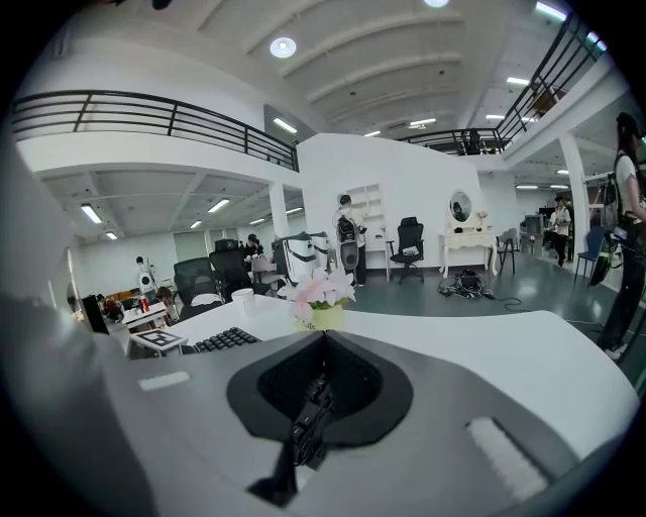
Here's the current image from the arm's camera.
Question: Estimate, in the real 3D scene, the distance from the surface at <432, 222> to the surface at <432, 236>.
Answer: About 0.26 m apart.

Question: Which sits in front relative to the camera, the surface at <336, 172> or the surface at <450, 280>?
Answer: Should be the surface at <450, 280>.

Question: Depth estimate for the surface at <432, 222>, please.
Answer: 2.45 m.

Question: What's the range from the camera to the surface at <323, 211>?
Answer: It's roughly 3.37 m from the lens.

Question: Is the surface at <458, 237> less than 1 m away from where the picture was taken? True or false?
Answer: false

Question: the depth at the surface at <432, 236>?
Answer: 2.49 m or so.

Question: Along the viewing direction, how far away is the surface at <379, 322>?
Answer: Looks like 0.39 m.

